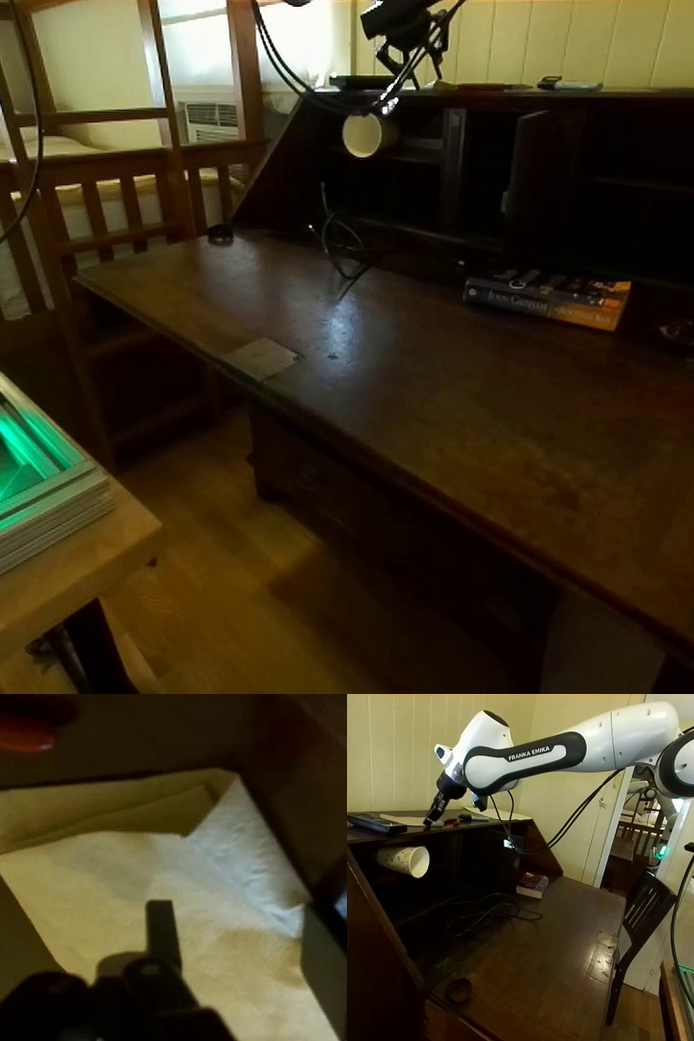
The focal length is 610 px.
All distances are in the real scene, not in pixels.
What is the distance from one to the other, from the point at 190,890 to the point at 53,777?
52mm

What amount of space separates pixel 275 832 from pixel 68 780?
6.1 cm

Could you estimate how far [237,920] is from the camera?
0.180 m

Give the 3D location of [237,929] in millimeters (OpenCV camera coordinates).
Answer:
(19, 18, 183)

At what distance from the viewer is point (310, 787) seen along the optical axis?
14.5 centimetres

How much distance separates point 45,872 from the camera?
20.1 cm

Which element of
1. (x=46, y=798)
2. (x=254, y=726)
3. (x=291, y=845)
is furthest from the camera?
(x=46, y=798)

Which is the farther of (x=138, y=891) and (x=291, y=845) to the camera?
(x=138, y=891)

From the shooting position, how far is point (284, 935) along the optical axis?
17.7cm

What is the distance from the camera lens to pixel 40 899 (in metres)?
0.214

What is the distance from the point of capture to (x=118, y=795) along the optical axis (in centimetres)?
16.8

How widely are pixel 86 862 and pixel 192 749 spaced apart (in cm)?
5.7

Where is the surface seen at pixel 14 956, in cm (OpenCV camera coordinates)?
(-7.0, 4.0, 26.6)

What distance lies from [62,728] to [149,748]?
0.025 meters

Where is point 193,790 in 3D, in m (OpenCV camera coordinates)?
(0.005, -0.020, 0.157)

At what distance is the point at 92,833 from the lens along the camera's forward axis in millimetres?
177

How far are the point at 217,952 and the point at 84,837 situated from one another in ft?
0.183

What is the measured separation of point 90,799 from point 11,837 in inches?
1.64

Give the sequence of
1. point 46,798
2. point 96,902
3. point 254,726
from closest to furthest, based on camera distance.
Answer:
point 254,726 → point 46,798 → point 96,902

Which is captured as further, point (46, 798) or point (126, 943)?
point (126, 943)

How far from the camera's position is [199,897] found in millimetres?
179

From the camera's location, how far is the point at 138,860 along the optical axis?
178mm
